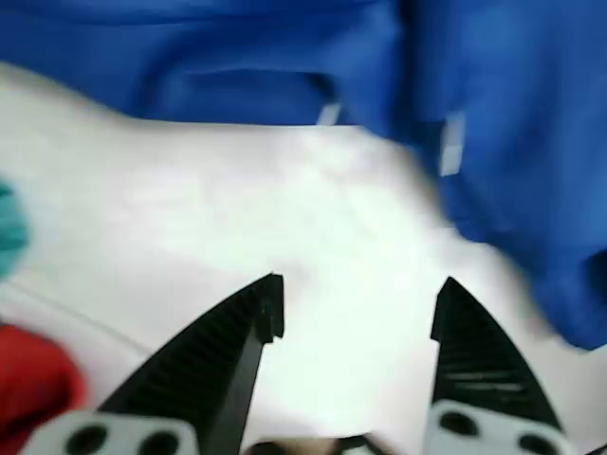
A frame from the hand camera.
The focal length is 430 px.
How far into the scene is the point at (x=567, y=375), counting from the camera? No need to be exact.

approx. 22 centimeters

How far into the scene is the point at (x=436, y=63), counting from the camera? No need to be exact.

approx. 14 centimeters

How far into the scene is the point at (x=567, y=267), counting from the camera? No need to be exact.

approx. 19 centimeters

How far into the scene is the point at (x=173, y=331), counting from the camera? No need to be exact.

approx. 21 centimeters

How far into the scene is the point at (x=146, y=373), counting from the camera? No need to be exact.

approx. 9 centimeters

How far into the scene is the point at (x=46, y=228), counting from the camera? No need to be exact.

approx. 18 centimeters

